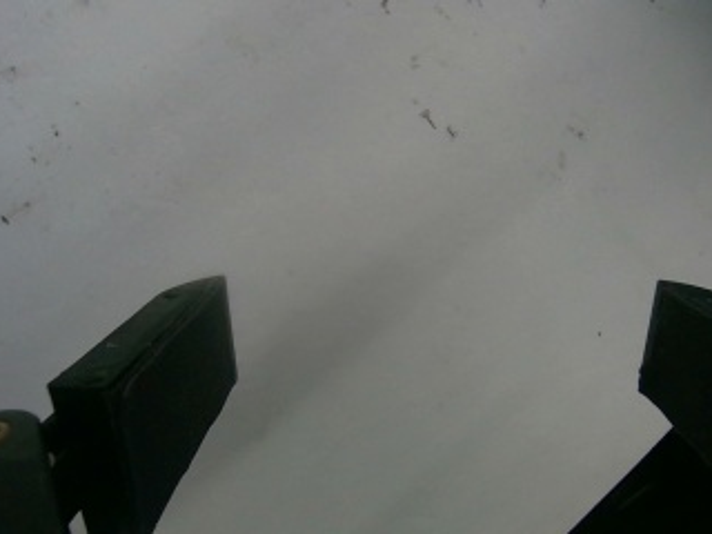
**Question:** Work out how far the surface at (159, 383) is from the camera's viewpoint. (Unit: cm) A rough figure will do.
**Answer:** Approximately 7 cm.

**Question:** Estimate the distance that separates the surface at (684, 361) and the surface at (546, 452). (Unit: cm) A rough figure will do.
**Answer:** Approximately 12 cm.

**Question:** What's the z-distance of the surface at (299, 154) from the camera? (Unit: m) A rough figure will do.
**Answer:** Approximately 0.17 m.

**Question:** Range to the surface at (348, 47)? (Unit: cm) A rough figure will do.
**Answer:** Approximately 17 cm.

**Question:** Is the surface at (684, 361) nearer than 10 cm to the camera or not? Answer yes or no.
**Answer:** Yes.

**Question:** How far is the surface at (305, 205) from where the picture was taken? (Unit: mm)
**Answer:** Approximately 172 mm.

